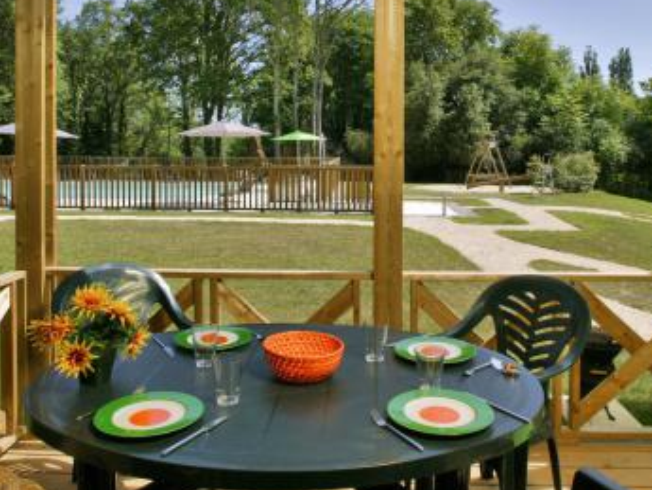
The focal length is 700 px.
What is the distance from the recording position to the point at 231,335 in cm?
230

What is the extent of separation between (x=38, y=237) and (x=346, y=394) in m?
2.02

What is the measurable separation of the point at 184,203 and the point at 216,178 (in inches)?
31.9

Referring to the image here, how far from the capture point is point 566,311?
256 centimetres

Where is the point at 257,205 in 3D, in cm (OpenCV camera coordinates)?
(-135, -82, 1413)

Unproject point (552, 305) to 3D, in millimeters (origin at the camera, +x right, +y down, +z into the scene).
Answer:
(854, 223, 2611)

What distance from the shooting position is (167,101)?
29169 mm

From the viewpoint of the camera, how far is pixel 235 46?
27.7m

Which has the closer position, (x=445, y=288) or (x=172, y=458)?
(x=172, y=458)

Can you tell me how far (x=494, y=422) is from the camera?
1.63m

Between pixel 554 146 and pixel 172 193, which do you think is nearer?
pixel 172 193

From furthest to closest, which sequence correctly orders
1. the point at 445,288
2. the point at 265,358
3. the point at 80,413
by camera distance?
1. the point at 445,288
2. the point at 265,358
3. the point at 80,413

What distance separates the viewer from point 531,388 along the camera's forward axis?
1.89 m

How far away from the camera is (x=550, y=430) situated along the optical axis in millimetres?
2467

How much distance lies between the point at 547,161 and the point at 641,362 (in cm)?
2210

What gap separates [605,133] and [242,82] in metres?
13.9

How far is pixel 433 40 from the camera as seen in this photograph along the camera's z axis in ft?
90.1

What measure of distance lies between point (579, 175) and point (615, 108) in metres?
6.35

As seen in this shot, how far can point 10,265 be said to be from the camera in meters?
8.37

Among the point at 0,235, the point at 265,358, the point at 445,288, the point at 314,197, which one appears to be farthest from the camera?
the point at 314,197

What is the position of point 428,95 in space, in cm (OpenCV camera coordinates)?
(362, -528, 2427)

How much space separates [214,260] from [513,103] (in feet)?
64.2

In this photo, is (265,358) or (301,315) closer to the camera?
(265,358)
